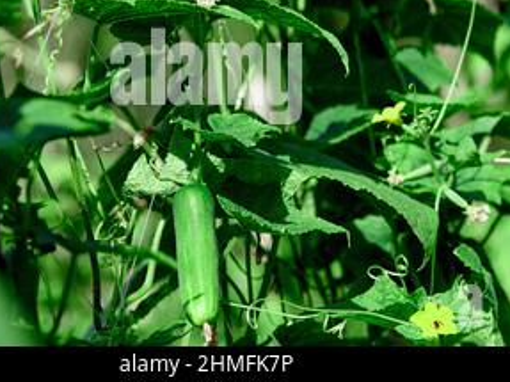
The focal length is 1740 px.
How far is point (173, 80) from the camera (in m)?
1.532
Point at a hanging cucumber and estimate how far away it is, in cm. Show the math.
Location: (196, 254)
Endpoints: (191, 185), (205, 331)
Span in the image = sqrt((205 - 191)^2 + (331 - 185)^2) = 147 px
Real span ≈ 11.2 cm
Distance = focal length * real span / span in the image = 1740 * 11.2 / 147 = 132.6 cm
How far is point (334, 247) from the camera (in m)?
1.797
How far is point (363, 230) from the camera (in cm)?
172.9
